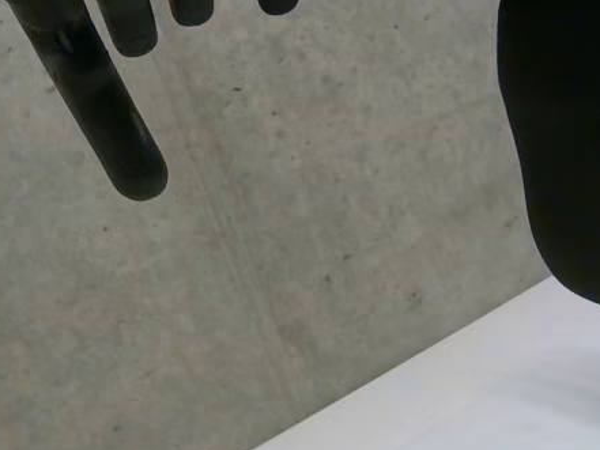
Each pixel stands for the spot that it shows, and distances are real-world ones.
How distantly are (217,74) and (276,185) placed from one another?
161 mm

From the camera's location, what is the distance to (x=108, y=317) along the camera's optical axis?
0.611 meters

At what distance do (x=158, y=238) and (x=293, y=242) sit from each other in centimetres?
17.2

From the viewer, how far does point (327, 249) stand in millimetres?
714

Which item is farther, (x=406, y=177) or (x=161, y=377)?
(x=406, y=177)

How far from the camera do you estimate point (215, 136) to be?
0.667 metres

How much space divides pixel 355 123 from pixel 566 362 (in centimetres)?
39.2

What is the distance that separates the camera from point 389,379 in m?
0.709

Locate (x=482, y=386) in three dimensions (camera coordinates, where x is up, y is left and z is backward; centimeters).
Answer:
(-17.9, -20.1, -59.5)

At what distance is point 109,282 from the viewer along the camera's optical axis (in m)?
0.613

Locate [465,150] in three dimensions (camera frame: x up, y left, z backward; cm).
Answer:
(11.3, -25.1, -80.6)

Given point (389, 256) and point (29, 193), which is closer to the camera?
point (29, 193)

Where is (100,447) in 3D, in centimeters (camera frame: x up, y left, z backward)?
(-25.1, 22.5, -60.1)

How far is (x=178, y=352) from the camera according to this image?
0.638 metres

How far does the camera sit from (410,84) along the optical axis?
2.542 ft

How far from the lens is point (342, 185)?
0.727 meters

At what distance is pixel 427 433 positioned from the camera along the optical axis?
1.796 ft

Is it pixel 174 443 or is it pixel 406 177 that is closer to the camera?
pixel 174 443

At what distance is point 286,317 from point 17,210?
34.1 cm

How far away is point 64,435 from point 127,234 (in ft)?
0.760

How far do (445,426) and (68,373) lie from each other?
40.9 centimetres
